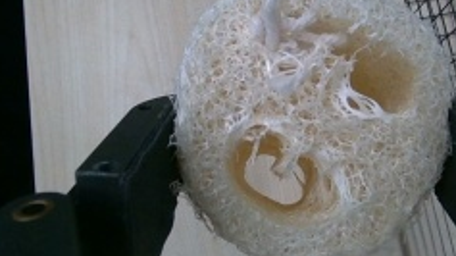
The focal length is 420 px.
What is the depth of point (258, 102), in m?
0.071
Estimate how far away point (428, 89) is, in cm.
7.4
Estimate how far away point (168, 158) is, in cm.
8.2
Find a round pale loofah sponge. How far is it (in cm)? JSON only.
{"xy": [314, 85], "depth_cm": 7.2}
